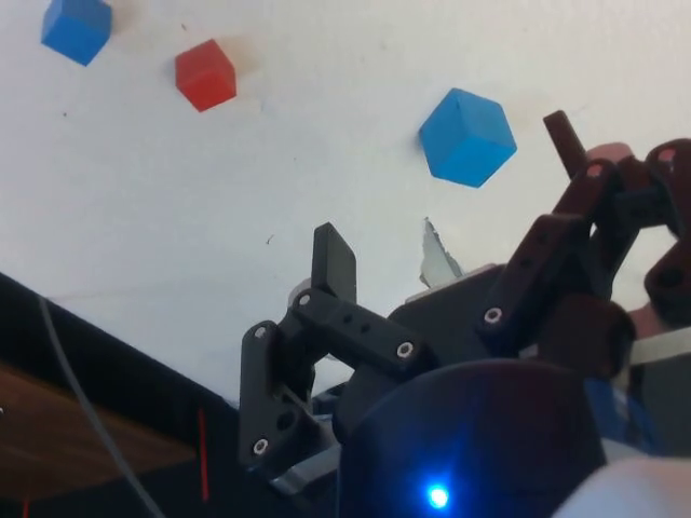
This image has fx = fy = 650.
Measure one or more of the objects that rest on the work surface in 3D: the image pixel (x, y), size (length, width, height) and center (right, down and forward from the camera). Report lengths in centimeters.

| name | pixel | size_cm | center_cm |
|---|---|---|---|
| red cube | [205, 76] | [3.3, 2.5, 3.0] | [-9.2, -12.4, 44.2] |

